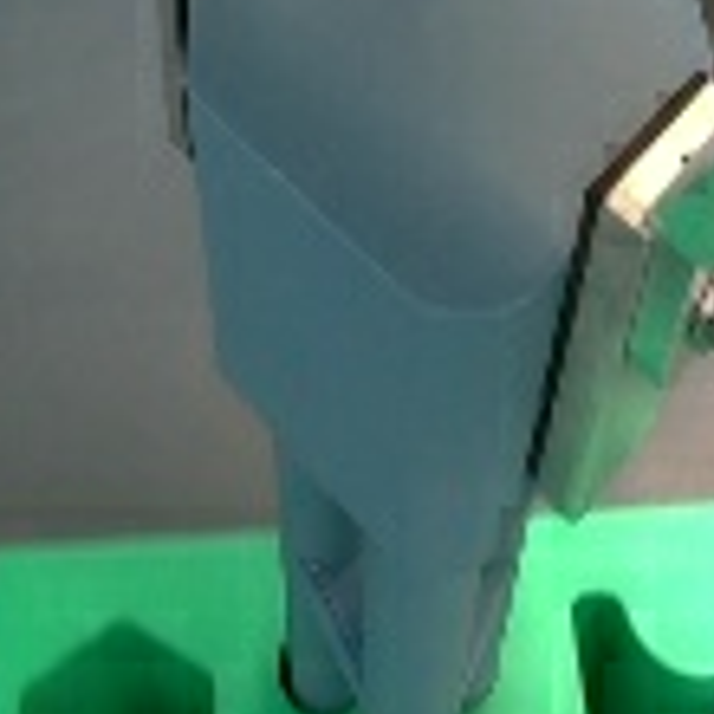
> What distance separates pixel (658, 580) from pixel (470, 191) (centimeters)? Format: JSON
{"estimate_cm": 14.6}
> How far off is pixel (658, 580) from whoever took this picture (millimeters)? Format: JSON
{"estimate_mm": 252}
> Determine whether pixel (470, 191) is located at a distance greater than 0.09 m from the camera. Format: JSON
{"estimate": true}
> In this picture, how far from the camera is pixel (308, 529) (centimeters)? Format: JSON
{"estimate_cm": 20.2}
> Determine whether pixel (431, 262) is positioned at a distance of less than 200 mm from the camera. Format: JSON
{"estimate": true}
